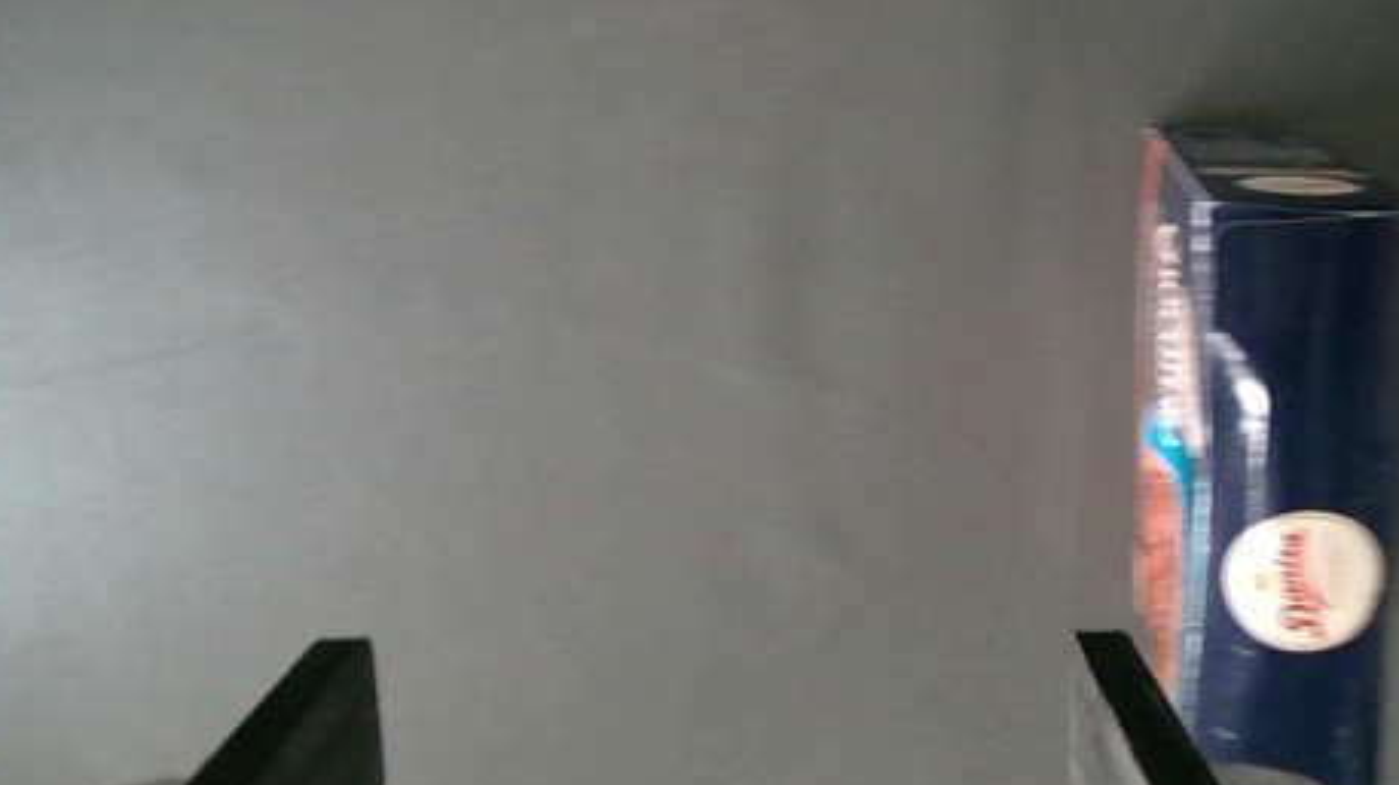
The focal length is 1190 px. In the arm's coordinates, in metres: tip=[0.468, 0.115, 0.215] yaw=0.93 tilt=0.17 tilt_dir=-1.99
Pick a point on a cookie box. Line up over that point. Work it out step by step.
Cookie box: at (1278, 481)
Spot straight below the gripper: (844, 339)
Error right in the image ≈ 0.090 m
Error up in the image ≈ -0.002 m
Image right, in the arm's axes = (cos(yaw), sin(yaw)) = (cos(0.93), sin(0.93)) = (0.598, 0.802)
Image up, in the arm's axes = (-sin(yaw), cos(yaw)) = (-0.802, 0.598)
Move = error right × image right + error up × image up = 0.090 × (0.598, 0.802) + (-0.002) × (-0.802, 0.598) = (0.055, 0.071) m
Goal = tip + move = (0.468, 0.115) + (0.055, 0.071) = (0.523, 0.186) m
Distance to move = √(0.055² + 0.071²) = 0.090 m
Lined up before moving (within 0.02 m)? 0.090 ≥ 0.02, so no
